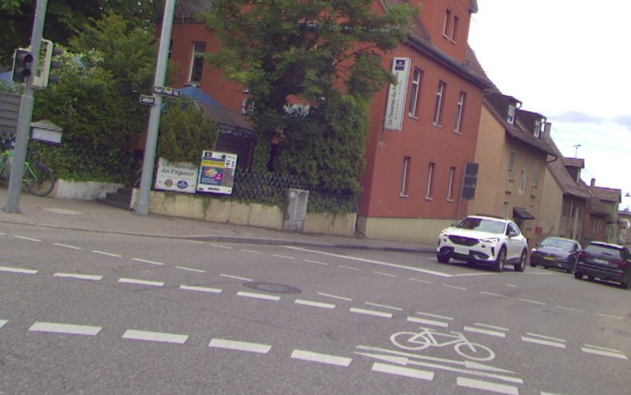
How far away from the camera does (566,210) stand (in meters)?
51.7

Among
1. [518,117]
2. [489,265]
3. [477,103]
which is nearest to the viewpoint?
[489,265]

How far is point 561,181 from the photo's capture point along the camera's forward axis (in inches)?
1972

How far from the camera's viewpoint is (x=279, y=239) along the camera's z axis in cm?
1666

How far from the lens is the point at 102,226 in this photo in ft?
45.7

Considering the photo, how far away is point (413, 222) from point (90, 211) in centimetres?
1435

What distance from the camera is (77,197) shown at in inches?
674

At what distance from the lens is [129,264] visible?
31.3ft

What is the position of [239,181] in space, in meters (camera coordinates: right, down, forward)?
(-1.99, -0.42, 18.09)

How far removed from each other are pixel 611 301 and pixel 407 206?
1211cm

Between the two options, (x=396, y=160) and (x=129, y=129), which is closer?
(x=129, y=129)

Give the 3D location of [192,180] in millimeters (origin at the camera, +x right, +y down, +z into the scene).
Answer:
(-3108, -447, 17359)

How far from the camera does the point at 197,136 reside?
17171mm

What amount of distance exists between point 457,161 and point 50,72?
66.6 feet

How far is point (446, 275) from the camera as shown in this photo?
47.2ft

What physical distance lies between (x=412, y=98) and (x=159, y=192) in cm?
1210

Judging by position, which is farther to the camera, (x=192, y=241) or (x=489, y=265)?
(x=489, y=265)

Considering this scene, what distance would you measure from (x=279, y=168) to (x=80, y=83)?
20.0 ft

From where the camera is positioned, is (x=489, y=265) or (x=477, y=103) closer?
(x=489, y=265)

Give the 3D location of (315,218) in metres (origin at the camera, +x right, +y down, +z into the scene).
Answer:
(0.04, 0.61, 20.64)

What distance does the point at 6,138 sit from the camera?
57.1ft

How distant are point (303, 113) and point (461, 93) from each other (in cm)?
1166

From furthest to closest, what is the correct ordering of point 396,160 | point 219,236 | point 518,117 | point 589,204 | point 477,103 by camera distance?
point 589,204
point 518,117
point 477,103
point 396,160
point 219,236
